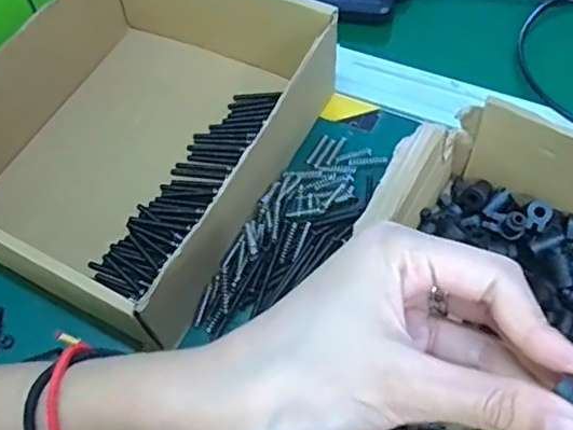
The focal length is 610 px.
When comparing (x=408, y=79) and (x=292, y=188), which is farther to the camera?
(x=408, y=79)

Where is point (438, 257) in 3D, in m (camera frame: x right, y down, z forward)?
(0.052, 0.014, 0.210)

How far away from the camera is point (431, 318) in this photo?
0.773ft

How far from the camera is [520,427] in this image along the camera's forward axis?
187mm

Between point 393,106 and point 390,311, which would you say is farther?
point 393,106

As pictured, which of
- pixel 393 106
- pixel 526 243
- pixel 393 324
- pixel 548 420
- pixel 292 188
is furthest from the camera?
pixel 393 106

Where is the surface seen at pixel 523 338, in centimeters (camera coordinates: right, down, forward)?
(7.6, 3.9, 19.9)

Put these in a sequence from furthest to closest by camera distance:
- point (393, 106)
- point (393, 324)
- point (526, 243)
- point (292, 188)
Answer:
point (393, 106)
point (292, 188)
point (526, 243)
point (393, 324)

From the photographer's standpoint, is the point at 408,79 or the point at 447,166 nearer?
the point at 447,166

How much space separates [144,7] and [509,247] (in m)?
0.298

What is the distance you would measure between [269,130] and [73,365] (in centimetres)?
15.2

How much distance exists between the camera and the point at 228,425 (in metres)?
0.197

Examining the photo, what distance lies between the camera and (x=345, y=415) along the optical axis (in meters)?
0.197

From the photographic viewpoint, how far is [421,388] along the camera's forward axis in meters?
0.194

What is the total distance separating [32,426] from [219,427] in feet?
0.235

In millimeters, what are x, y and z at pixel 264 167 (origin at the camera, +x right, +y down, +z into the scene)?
(-12, -27, 337)

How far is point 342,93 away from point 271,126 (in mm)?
108

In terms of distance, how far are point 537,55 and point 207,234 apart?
0.917 feet

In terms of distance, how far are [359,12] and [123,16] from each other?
17.1 cm

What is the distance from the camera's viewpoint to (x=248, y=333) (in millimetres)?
211

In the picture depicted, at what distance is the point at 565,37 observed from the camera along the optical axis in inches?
17.18

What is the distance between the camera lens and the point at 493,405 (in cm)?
19.0

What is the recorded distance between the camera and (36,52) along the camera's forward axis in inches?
14.92
